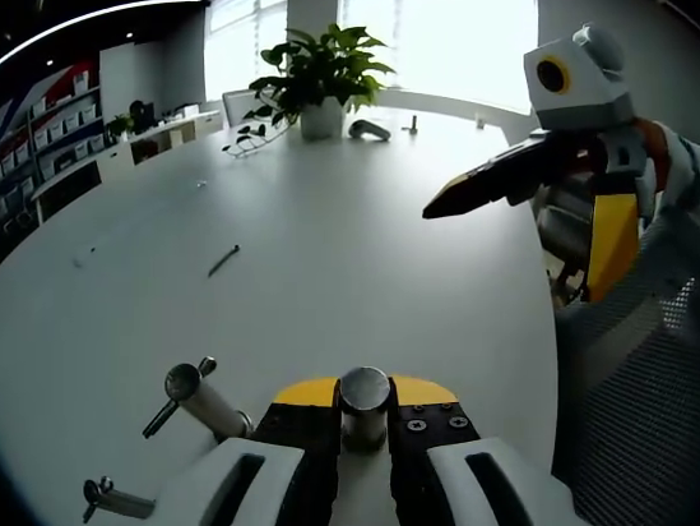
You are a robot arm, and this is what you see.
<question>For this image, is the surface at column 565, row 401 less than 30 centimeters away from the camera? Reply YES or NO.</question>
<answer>YES</answer>
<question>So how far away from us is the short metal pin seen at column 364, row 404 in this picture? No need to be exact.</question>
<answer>9 centimeters</answer>
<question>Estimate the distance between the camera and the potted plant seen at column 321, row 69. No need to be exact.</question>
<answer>60 centimeters</answer>
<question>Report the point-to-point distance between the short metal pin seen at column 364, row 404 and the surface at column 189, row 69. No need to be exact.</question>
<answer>507 centimeters</answer>
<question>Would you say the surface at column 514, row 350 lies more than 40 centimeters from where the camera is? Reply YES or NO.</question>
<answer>NO</answer>
